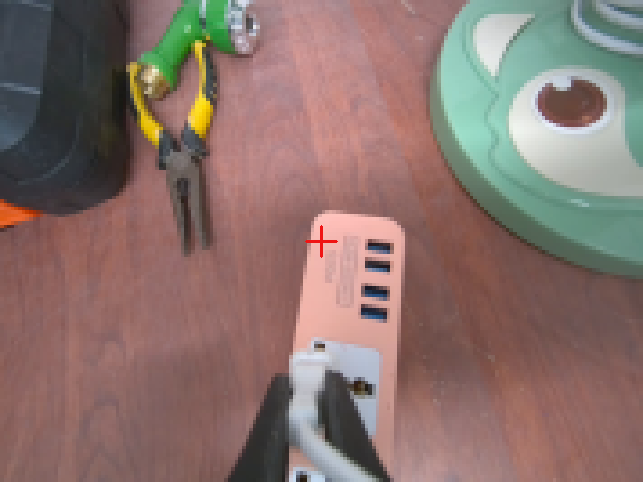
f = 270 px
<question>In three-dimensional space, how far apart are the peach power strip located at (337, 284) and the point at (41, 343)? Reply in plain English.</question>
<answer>Somewhere around 20.3 cm.</answer>
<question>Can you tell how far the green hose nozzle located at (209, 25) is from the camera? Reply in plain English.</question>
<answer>20.9 cm.</answer>
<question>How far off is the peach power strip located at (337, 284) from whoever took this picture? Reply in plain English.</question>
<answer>Estimated at 13.9 cm.</answer>
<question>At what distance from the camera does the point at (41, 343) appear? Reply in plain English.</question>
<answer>17.4 cm or so.</answer>
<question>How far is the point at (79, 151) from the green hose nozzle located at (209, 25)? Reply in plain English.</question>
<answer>I get 13.4 cm.</answer>
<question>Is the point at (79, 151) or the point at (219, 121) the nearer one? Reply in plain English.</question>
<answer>The point at (79, 151) is in front.</answer>
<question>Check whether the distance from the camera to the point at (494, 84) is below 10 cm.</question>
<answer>no</answer>
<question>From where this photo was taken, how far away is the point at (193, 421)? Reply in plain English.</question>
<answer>Depth: 15.6 cm.</answer>
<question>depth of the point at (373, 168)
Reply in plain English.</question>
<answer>Estimated at 19.5 cm.</answer>
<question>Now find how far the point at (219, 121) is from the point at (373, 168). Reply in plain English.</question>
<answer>Around 12.9 cm.</answer>
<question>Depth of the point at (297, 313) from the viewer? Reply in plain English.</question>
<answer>Depth: 17.0 cm.</answer>
